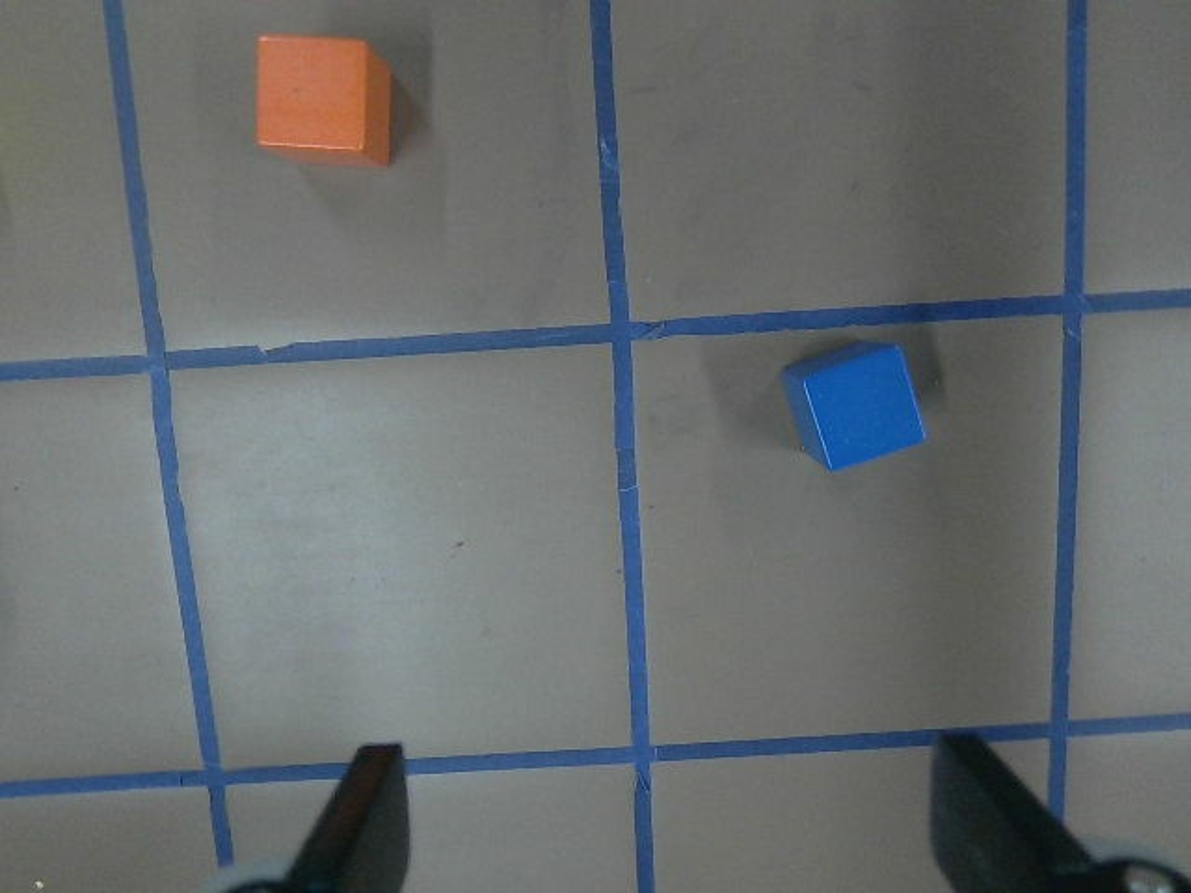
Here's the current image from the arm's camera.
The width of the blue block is 0.06 m.
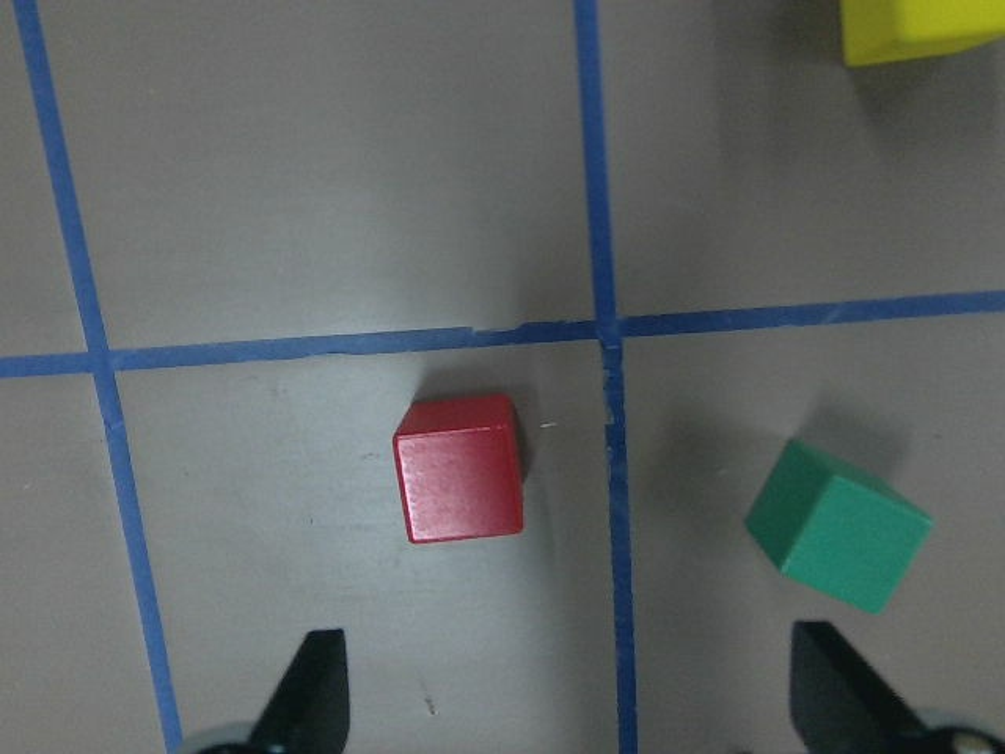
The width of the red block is 0.04 m.
